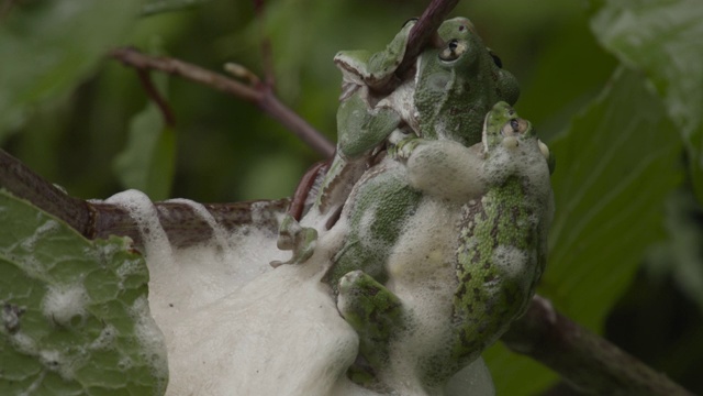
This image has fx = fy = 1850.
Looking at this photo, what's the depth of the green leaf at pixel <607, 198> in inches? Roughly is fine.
17
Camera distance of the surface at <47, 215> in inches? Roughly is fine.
10
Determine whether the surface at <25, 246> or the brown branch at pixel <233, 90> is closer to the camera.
surface at <25, 246>
